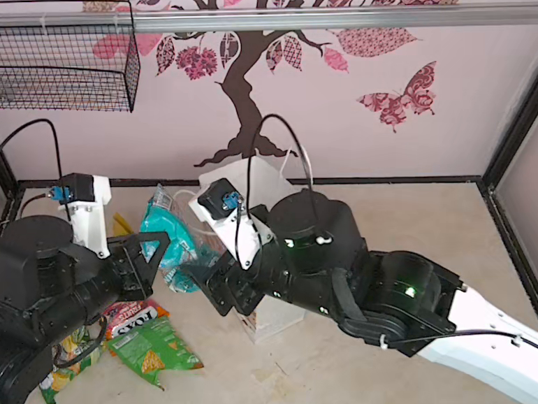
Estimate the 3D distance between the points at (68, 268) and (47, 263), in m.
0.029
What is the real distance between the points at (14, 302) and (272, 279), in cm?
24.1
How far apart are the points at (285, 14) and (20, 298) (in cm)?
75.2
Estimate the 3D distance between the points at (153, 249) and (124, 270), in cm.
7.4
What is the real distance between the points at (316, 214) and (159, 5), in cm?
70.5
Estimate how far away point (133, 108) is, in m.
0.907
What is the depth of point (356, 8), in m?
0.955
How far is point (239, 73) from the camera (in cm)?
106.2
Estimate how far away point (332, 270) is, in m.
0.450
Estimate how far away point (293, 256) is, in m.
0.446
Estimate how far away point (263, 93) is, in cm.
111.3
